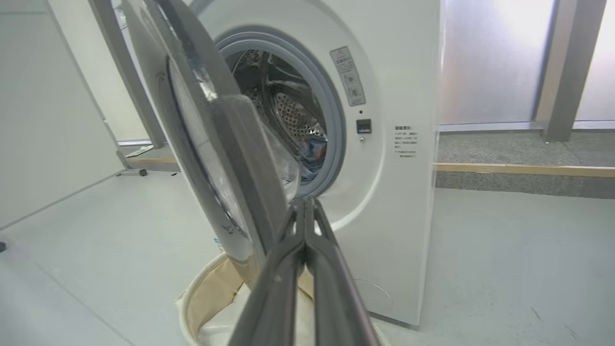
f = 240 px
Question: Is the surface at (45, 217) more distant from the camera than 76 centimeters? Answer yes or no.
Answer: yes

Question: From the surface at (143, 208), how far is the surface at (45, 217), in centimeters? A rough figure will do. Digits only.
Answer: 85

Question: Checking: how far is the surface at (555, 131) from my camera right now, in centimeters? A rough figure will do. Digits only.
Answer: 91

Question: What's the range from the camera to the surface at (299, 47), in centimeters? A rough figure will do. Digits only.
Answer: 36

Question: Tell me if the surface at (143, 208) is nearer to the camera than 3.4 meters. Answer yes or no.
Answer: yes

